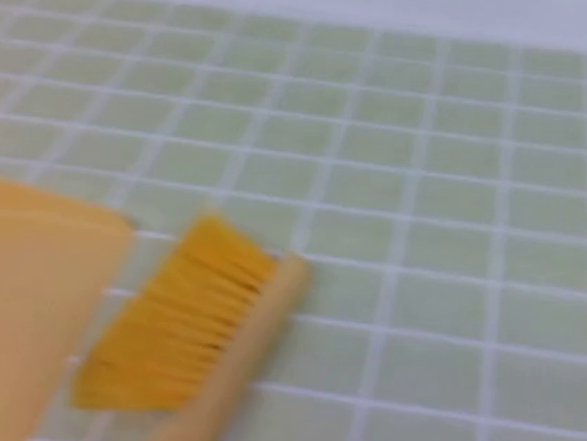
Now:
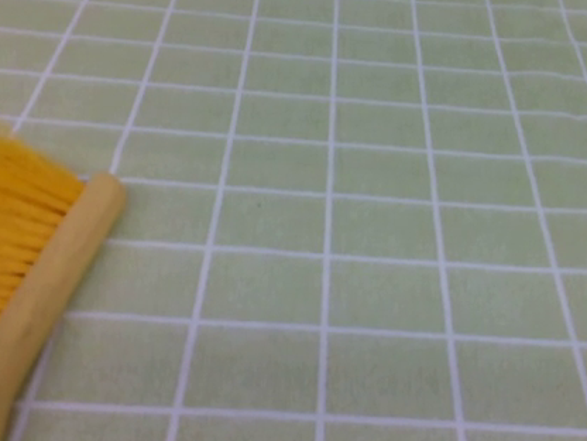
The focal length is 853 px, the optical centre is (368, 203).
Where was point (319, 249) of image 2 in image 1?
[482, 337]
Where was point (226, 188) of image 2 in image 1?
[399, 270]
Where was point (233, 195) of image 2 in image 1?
[405, 277]
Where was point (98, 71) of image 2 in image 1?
[289, 147]
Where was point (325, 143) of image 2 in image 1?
[492, 228]
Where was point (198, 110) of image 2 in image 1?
[376, 190]
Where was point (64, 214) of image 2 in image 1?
[258, 291]
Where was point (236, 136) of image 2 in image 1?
[410, 217]
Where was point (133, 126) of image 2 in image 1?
[319, 203]
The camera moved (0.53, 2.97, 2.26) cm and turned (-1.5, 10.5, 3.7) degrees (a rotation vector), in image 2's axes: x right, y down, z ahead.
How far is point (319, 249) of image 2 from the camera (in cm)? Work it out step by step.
Same point in image 1: (482, 337)
Lens distortion: small
With the camera's turn undone = (482, 337) rotated by (1.5, -10.5, -3.7) degrees = (333, 311)
Parallax in y = 311 - 249 = 62 px
Pixels from centre = 311 - 203 = 108 px
Depth = (focal length * move down - pixels from centre * move ahead) / parallax = (853 * 2.97 - 108 * 2.26) / 62 = (2533.41 - 244.08) / 62 = 2289.33 / 62 = 36.9 cm
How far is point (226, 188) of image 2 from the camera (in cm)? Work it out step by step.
Same point in image 1: (399, 270)
Lens distortion: small
With the camera's turn undone = (399, 270) rotated by (1.5, -10.5, -3.7) degrees = (246, 251)
Parallax in y = 251 - 188 = 63 px
Pixels from centre = 251 - 203 = 48 px
Depth = (focal length * move down - pixels from centre * move ahead) / parallax = (853 * 2.97 - 48 * 2.26) / 63 = (2533.41 - 108.48) / 63 = 2424.93 / 63 = 38.5 cm
